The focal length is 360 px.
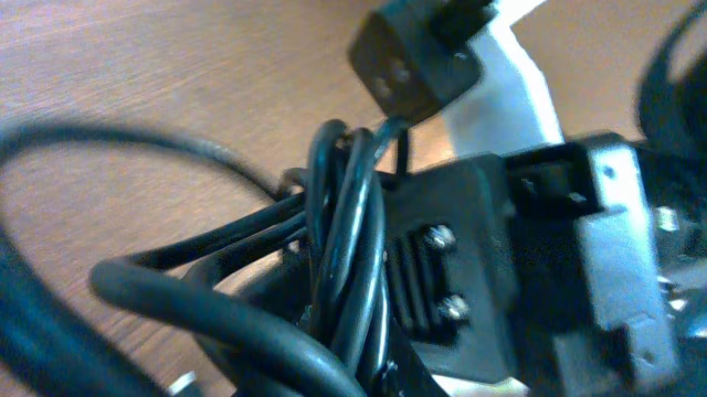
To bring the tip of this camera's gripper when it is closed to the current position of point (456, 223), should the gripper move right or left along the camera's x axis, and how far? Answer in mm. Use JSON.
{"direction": "right", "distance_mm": 28}

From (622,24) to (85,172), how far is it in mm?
795

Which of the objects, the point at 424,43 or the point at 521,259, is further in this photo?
the point at 424,43

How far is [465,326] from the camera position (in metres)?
0.095

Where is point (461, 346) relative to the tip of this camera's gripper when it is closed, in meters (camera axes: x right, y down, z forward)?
(0.030, 0.006, 0.001)

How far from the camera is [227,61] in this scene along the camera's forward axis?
0.409m

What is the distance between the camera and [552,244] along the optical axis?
0.087m

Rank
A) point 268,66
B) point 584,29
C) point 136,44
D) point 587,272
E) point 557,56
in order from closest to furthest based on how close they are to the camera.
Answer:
1. point 587,272
2. point 136,44
3. point 268,66
4. point 584,29
5. point 557,56

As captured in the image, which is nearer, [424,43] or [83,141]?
[424,43]

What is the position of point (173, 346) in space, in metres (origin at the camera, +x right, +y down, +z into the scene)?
(-0.128, 0.105, 0.253)

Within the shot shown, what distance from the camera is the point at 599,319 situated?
0.272 feet

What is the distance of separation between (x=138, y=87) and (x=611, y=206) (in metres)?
0.387

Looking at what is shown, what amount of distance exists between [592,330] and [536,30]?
2.469 ft

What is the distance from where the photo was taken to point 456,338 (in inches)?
3.84

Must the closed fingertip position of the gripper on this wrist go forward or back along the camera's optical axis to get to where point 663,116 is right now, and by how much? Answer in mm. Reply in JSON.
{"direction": "forward", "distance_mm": 32}

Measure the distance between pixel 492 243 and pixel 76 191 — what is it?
309 mm

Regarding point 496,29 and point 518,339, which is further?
point 496,29

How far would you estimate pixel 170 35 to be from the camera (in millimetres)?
390

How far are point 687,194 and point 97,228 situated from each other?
1.113ft

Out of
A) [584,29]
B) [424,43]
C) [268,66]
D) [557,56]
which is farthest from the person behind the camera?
[557,56]

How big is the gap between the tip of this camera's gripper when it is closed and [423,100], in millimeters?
84

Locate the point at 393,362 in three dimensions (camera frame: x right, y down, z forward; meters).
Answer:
(0.007, 0.030, 0.066)

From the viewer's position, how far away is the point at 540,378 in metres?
0.089

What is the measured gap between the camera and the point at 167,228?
29.0cm

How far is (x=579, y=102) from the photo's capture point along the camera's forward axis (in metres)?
0.700

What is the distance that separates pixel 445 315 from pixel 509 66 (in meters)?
0.091

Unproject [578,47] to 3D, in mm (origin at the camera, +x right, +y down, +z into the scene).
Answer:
(414, -281, 657)
